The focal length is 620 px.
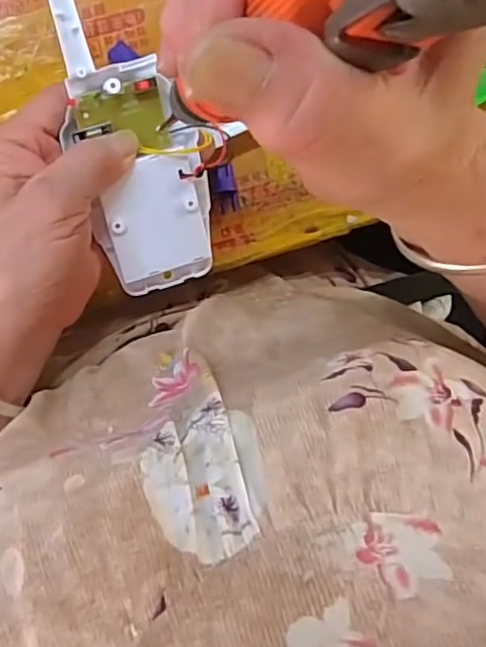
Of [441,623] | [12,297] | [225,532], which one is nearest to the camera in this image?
[441,623]

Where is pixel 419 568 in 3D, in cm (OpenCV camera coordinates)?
(5.0, 7.1, 19.9)

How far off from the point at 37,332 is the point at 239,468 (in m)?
0.111

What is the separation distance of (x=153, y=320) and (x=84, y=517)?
5.79 inches

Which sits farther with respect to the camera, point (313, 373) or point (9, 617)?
point (313, 373)

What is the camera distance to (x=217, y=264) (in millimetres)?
342

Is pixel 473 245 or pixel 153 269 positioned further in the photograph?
pixel 153 269

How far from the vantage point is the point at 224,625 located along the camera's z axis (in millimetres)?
195

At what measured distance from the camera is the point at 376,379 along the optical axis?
9.54 inches

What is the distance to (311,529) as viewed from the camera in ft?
0.688

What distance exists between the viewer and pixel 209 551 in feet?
0.701

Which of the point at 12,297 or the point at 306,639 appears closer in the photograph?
the point at 306,639

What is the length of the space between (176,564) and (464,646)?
0.084m

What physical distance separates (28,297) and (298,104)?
166mm

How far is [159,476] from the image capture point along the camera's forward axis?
229mm

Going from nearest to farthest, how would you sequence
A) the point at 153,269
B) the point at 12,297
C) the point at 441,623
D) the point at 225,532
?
1. the point at 441,623
2. the point at 225,532
3. the point at 12,297
4. the point at 153,269

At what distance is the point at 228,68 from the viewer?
118mm

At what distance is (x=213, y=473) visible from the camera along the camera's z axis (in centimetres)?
23.0

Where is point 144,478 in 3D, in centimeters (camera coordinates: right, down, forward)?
(-3.7, 5.6, 22.6)

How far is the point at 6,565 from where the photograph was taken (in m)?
0.207

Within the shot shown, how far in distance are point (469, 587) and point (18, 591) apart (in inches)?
5.39

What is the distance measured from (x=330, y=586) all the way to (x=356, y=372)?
7.8cm

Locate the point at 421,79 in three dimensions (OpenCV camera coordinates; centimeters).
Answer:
(4.2, -5.9, 15.3)
